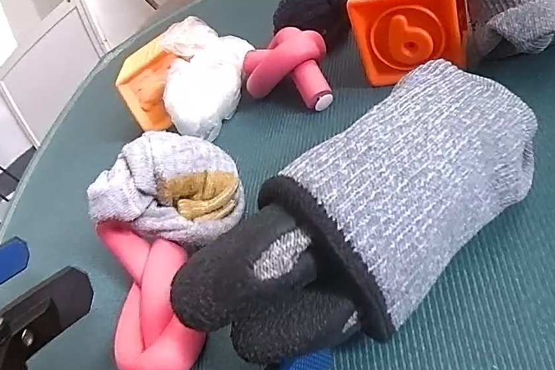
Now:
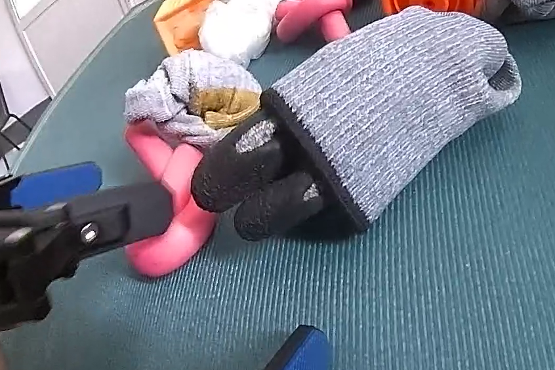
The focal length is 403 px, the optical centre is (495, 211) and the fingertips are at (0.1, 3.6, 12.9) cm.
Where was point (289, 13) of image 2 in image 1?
[259, 65]
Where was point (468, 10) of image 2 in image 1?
[455, 50]
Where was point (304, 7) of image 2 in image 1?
[275, 58]
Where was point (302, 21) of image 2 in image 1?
[273, 74]
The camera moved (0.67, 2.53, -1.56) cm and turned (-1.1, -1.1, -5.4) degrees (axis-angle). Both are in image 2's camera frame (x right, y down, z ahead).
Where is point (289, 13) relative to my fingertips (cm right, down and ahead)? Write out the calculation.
Same point in image 1: (259, 65)
Lens distortion: too large to triangulate
Depth ≈ 19.4 cm
Right of the camera ≈ -12.1 cm
Down from the camera ≈ -11.7 cm
From the fingertips = (right, down, depth) - fingertips = (-12.1, -11.7, 19.4) - (0.1, 3.6, 12.9) = (-12.2, -15.3, 6.5) cm
Between the fingers? no
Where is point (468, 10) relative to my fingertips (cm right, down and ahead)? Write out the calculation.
Same point in image 1: (455, 50)
Lens distortion: too large to triangulate
Depth ≈ 19.8 cm
Right of the camera ≈ -1.4 cm
Down from the camera ≈ -10.9 cm
From the fingertips = (right, down, depth) - fingertips = (-1.4, -10.9, 19.8) - (0.1, 3.6, 12.9) = (-1.5, -14.5, 6.9) cm
Between the fingers? no
